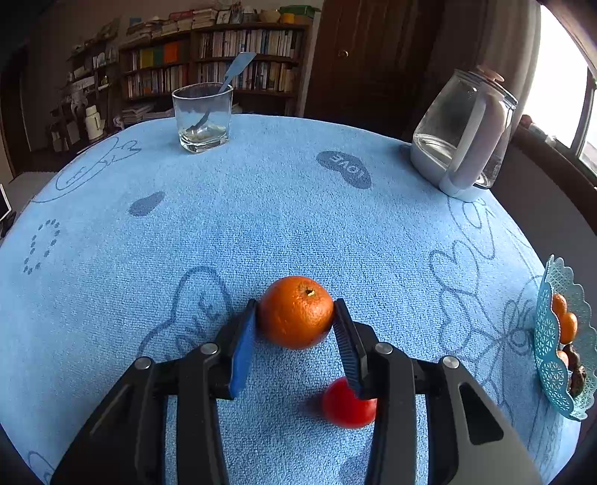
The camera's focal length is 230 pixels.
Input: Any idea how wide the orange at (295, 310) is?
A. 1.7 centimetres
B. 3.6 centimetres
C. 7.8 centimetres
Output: B
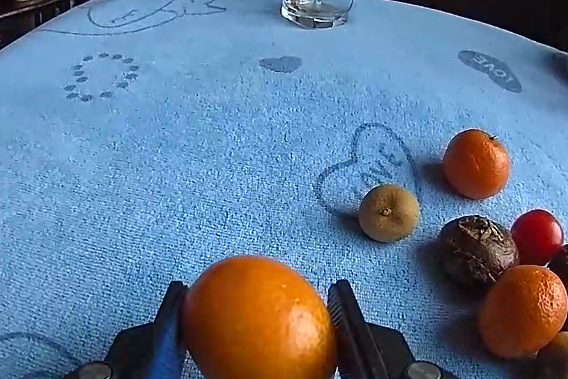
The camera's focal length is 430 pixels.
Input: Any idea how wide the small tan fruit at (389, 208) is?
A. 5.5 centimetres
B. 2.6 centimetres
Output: B
